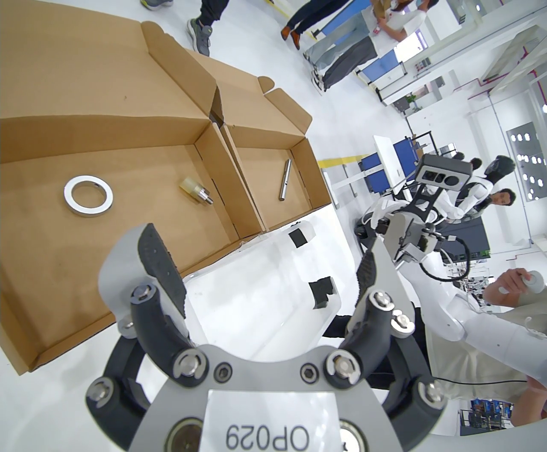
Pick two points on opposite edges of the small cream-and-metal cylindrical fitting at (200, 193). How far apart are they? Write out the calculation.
Real size: about 6.0 cm
Opposite edges: (182, 181), (212, 202)
Size in the image = sqrt((212 - 182)^2 + (202 - 181)^2) = 37 px
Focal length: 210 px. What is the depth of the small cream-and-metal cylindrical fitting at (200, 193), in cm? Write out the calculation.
Depth = focal length * real size / size in the image = 210 * 6.0 / 37 = 34.1 cm
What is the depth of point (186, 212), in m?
0.339
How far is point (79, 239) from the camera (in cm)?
23.1
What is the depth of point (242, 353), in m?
0.342
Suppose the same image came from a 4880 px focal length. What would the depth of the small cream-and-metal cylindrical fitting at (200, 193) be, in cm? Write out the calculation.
Depth = focal length * real size / size in the image = 4880 * 6.0 / 37 = 791.4 cm
